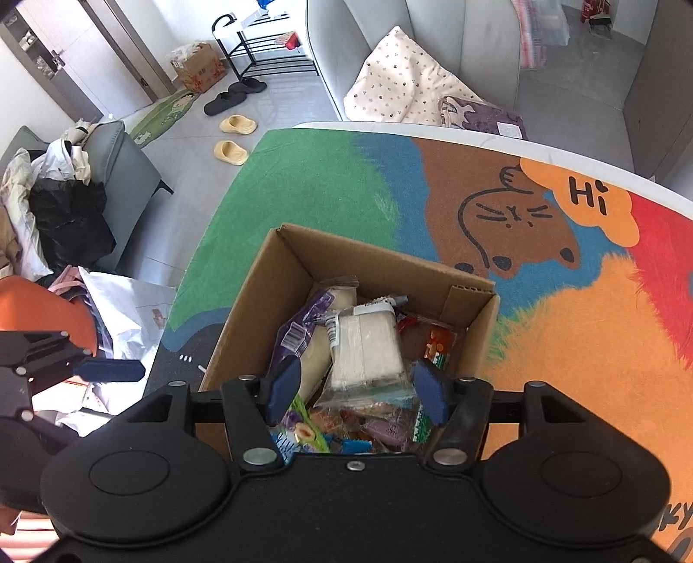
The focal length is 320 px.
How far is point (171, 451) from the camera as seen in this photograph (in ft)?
0.169

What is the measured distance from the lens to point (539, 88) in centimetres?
129.5

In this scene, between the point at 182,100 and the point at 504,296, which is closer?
the point at 504,296

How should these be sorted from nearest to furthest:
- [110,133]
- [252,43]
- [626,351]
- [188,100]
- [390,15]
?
[626,351], [390,15], [110,133], [252,43], [188,100]

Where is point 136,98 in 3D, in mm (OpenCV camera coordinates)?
(-1924, -1639, 1983)

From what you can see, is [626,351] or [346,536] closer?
[346,536]

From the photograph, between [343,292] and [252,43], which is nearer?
[343,292]

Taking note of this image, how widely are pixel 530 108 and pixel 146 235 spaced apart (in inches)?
80.90

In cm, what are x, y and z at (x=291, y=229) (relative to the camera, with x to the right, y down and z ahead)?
(-4.3, -3.8, 21.3)

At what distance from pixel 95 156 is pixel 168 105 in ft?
4.197

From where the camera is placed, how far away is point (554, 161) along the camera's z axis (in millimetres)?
313

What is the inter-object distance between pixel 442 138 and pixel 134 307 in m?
0.972

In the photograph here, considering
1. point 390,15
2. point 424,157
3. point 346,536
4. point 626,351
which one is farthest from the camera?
point 390,15

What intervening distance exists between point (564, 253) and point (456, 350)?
157 mm

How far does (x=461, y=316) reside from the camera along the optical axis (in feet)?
0.748

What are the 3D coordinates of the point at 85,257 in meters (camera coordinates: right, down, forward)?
(-1.154, -0.116, 1.020)

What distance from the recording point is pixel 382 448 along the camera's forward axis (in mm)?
219

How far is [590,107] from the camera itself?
1.196m

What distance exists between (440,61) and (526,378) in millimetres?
699

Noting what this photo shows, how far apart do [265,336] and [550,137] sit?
1509 mm

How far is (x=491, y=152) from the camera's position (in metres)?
0.332

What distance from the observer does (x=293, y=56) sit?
165.5cm

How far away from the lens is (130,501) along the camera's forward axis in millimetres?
35
